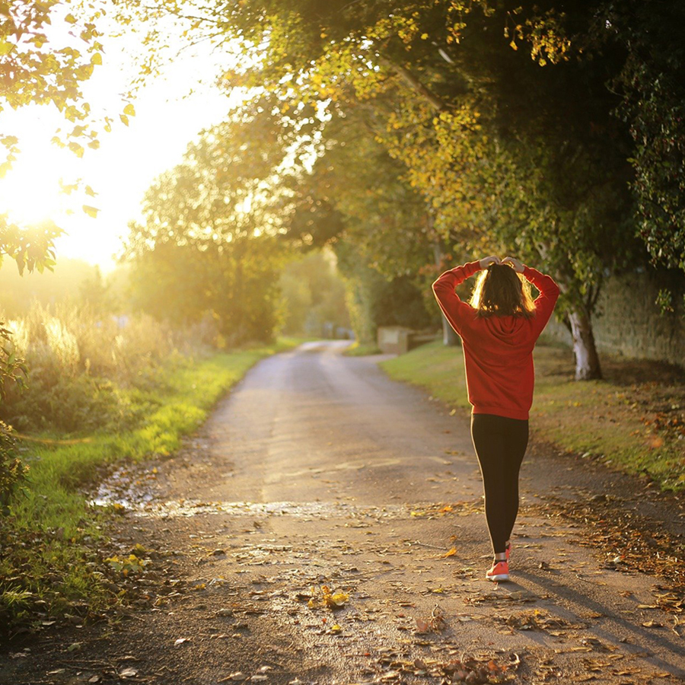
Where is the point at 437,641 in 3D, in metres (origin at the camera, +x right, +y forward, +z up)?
(0.54, 4.68, -1.70)

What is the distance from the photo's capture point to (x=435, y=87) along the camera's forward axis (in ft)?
56.4

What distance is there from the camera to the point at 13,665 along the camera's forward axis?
459 centimetres

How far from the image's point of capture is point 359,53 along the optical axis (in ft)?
37.8

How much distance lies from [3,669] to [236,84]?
1004 cm

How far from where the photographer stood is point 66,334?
47.7ft

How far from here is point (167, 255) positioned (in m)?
44.5

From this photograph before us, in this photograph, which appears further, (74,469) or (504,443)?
(74,469)

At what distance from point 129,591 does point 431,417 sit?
10.6m

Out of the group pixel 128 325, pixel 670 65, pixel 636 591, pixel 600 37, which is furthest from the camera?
pixel 128 325

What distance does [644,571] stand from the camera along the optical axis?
5.97m

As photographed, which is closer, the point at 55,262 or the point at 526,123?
the point at 55,262

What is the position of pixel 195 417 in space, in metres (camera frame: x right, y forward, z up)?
(-2.87, 16.12, -1.46)

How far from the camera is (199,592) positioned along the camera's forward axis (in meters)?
5.88

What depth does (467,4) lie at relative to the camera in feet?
33.1

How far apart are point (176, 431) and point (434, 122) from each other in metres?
6.89

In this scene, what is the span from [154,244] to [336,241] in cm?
978

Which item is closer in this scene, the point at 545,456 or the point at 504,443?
the point at 504,443

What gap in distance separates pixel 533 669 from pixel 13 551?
4063 mm

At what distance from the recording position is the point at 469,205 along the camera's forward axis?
16.2 meters

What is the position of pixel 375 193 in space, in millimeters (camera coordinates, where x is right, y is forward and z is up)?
(1006, 25141, 4521)

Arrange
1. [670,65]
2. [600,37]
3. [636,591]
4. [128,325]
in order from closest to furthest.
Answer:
[636,591] → [670,65] → [600,37] → [128,325]

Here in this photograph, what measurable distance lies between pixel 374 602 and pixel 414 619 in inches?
17.5
